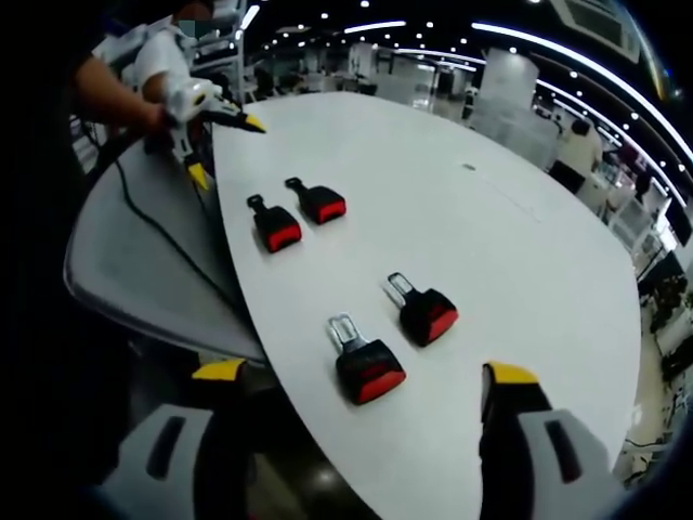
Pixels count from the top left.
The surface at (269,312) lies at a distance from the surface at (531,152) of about 2929 mm.
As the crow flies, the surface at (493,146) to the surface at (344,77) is 4123 mm.
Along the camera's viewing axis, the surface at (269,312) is 234 mm out.
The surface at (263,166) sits 463 mm from the camera.
